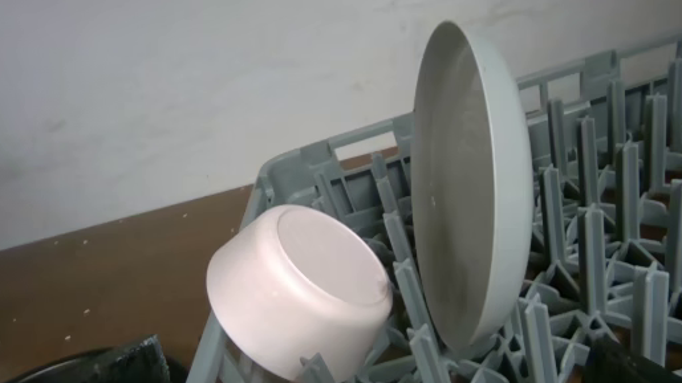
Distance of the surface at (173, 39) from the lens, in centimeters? The surface at (173, 39) sits about 58.7 centimetres away.
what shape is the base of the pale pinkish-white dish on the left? its base is round.
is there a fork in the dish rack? no, none in view
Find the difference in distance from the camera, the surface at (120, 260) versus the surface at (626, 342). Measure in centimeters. Something like 36.4 centimetres.
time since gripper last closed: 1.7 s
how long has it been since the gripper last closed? 1.7 s
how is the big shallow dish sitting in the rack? it's standing up on its edge between the prongs.
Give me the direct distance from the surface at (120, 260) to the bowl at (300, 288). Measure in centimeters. My estimate is 47.2 centimetres.
